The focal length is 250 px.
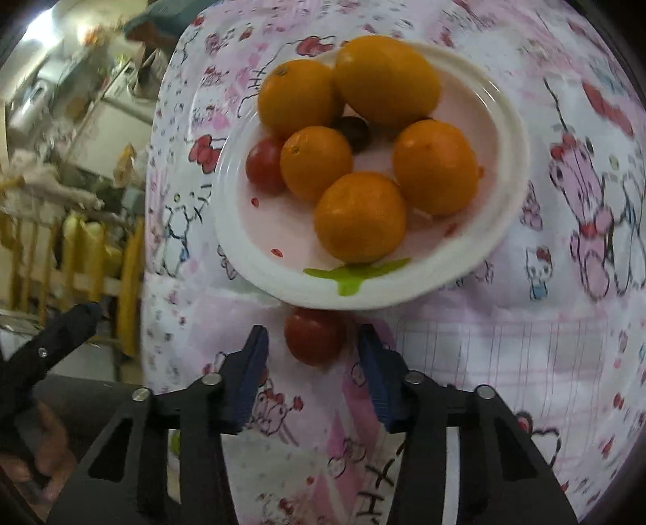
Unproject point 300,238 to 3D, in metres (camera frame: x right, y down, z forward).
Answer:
(-0.007, -0.018, 0.143)

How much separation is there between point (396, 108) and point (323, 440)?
0.179 m

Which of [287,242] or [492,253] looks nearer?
[492,253]

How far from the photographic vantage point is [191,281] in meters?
0.178

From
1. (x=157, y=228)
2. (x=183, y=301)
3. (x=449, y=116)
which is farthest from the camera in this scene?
(x=157, y=228)

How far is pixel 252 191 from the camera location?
0.544ft

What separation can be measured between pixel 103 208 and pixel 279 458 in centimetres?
229.5

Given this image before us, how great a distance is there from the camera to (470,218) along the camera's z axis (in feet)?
0.297

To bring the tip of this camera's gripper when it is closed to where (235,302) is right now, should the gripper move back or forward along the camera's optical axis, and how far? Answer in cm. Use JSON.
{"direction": "forward", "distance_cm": 3.1}

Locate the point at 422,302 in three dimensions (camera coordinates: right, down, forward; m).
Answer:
(0.051, 0.016, 0.107)

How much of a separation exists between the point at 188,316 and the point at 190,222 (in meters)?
0.077

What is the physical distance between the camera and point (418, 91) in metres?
0.094

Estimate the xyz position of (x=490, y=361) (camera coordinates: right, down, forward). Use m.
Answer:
(0.079, 0.041, 0.085)

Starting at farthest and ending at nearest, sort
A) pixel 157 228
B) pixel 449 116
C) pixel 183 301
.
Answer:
1. pixel 157 228
2. pixel 183 301
3. pixel 449 116

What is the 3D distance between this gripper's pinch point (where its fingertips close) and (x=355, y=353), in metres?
0.023

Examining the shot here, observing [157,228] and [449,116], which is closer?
[449,116]

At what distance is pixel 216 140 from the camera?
192 millimetres

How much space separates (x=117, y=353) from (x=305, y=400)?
6.155 feet

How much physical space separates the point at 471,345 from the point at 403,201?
71 mm

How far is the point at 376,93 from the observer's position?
0.100 m

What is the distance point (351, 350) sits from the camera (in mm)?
121

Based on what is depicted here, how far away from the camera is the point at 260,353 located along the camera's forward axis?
0.332ft

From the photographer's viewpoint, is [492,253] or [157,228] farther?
[157,228]

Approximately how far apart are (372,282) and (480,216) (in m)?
0.056

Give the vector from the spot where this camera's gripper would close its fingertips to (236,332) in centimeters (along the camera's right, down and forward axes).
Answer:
(-5.1, 0.5, 2.5)

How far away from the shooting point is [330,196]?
108 mm

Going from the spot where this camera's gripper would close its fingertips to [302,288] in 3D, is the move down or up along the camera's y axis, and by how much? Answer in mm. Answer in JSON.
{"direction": "up", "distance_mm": 28}
